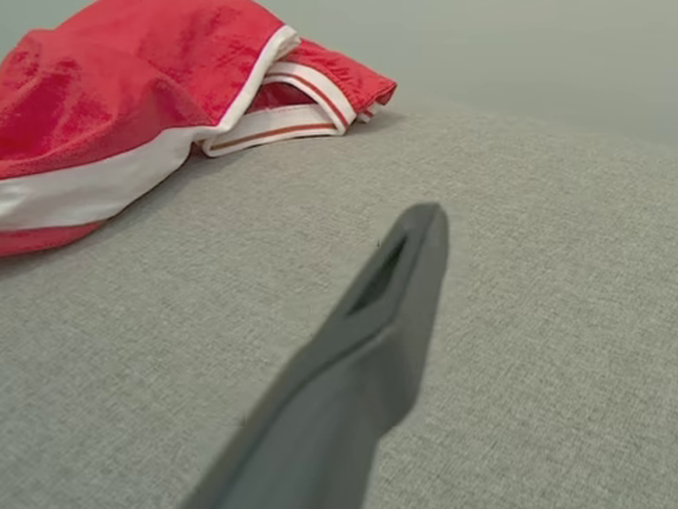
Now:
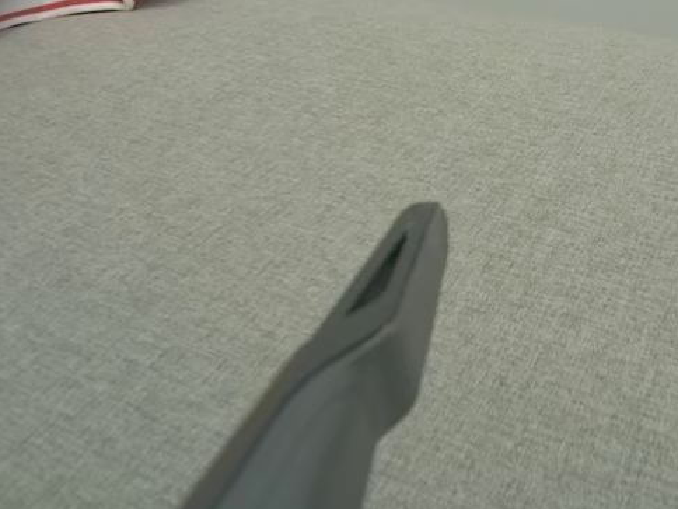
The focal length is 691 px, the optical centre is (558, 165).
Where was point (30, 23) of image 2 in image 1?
[263, 144]
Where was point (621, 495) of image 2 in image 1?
out of view
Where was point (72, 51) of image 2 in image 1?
[305, 172]
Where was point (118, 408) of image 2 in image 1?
[424, 475]
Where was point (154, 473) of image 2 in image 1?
out of view
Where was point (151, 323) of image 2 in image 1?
[434, 409]
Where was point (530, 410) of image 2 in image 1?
out of view
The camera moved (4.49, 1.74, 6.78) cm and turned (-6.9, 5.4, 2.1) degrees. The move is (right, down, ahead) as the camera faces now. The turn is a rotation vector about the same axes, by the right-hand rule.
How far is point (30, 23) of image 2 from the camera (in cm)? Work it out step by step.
In image 1: (263, 144)
Lens distortion: too large to triangulate
Depth by eye ≈ 36.8 cm
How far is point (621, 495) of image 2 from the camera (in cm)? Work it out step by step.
In image 1: out of view, so can't triangulate
Depth by eye ≈ 14.9 cm
